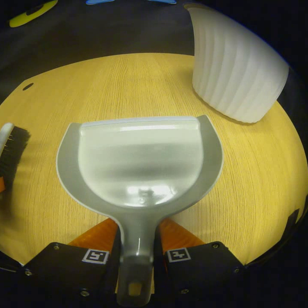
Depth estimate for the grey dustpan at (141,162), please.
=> Approximately 6.7in
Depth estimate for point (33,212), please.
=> Approximately 5.6in
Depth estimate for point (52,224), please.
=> Approximately 5.5in
